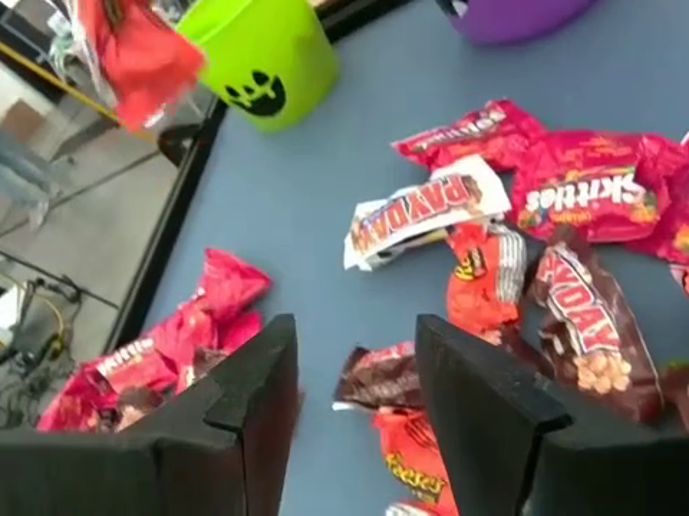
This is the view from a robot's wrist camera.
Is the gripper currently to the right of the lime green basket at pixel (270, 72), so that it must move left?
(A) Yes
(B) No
A
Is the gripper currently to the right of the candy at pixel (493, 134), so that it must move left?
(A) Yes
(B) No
B
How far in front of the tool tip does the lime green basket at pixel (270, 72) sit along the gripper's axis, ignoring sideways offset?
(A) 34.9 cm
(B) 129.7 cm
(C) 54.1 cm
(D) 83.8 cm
A
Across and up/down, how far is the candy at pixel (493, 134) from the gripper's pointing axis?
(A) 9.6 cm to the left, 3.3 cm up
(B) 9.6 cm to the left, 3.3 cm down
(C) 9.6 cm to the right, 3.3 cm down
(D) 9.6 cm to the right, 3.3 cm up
D
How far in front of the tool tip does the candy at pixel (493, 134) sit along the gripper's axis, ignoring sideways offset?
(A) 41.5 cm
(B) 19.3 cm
B
